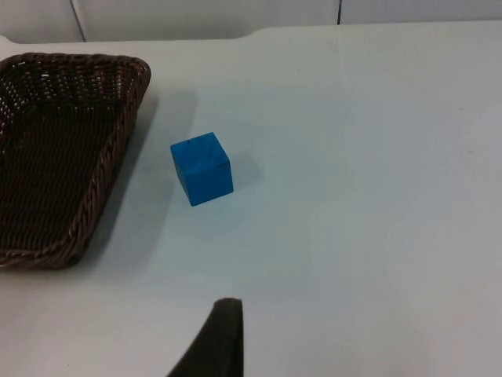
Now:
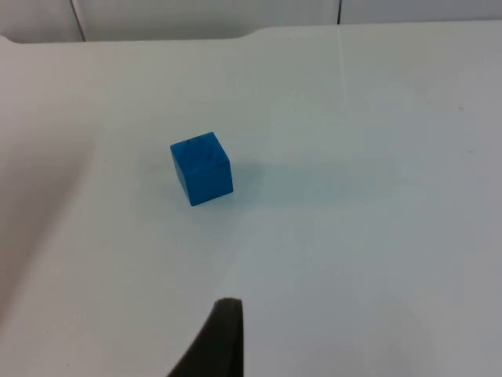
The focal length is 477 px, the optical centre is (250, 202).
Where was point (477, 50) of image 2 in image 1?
[477, 50]
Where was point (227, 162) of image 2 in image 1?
[228, 162]
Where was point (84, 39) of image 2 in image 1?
[84, 40]
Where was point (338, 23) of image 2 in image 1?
[338, 23]
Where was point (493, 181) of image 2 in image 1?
[494, 180]
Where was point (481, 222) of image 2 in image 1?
[481, 221]
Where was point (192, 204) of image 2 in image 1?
[192, 204]
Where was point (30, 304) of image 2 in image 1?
[32, 304]
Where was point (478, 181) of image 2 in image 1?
[478, 181]
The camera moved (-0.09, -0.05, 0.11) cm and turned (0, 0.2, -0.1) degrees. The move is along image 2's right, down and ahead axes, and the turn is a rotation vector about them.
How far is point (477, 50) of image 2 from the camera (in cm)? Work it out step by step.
In image 1: (477, 50)
Lens distortion: small
Without the rotation = (477, 50) rotated by (0, -0.2, 0.1) degrees = (475, 51)
Disparity in x = 475 - 477 = -2 px, too small to triangulate
Depth ≈ 66.7 cm
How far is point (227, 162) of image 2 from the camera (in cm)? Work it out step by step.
In image 1: (228, 162)
Lens distortion: small
Without the rotation = (228, 162) rotated by (0, -0.2, 0.1) degrees = (226, 162)
Disparity in x = 226 - 227 = -1 px, too small to triangulate
Depth ≈ 48.1 cm
